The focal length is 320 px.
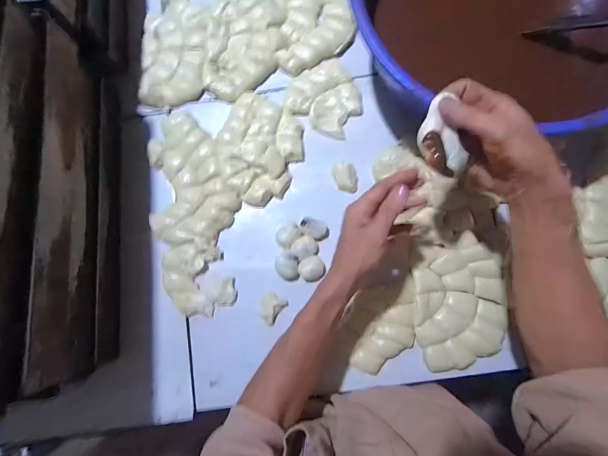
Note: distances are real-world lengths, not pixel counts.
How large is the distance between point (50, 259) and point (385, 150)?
0.474 meters

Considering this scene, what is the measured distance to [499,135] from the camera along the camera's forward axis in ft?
0.953

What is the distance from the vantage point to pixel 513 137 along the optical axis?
0.958 feet

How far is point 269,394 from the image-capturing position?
1.137 ft

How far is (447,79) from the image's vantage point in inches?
25.91

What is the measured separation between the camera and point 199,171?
0.509 m

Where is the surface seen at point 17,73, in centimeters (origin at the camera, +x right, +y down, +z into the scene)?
(-30.5, -16.5, 33.7)

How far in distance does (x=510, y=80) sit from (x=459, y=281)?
0.392 m

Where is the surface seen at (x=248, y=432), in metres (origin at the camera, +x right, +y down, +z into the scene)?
(-0.057, 0.214, 0.331)

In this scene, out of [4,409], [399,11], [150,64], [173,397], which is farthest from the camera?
[399,11]

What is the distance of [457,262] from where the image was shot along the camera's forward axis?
0.479m

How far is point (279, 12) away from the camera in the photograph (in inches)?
21.02

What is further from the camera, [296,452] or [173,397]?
[173,397]

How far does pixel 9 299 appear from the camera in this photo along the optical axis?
30.7 centimetres

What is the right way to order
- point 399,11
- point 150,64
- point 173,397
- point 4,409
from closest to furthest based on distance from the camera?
point 4,409
point 173,397
point 150,64
point 399,11

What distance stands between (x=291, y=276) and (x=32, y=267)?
308mm

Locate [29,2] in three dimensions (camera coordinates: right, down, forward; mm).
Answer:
(-317, -260, 365)

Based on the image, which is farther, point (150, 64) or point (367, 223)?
point (150, 64)

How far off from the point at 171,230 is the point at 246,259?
0.411 ft

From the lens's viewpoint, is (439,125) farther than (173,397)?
No

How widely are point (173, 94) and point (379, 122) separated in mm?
351

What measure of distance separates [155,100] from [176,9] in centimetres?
18.0

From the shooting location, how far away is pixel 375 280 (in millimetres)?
489
